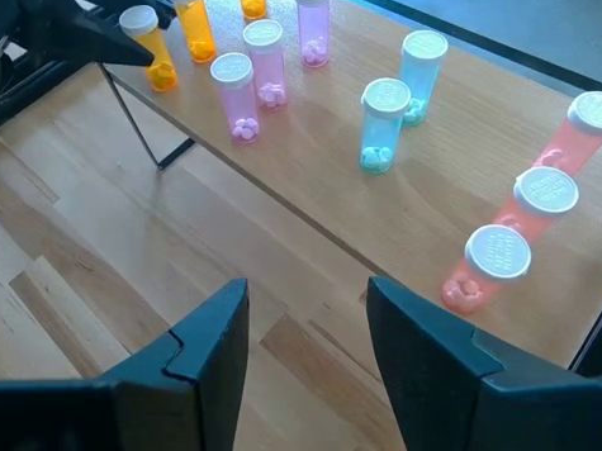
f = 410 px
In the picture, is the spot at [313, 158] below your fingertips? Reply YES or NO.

NO.

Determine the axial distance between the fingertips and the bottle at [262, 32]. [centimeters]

Approximately 20.1 cm.

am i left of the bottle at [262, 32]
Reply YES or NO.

NO

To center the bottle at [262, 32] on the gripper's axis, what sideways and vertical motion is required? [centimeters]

Left: 1.9 cm, then up: 7.9 cm.

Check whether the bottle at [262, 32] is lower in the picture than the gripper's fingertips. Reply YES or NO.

NO.

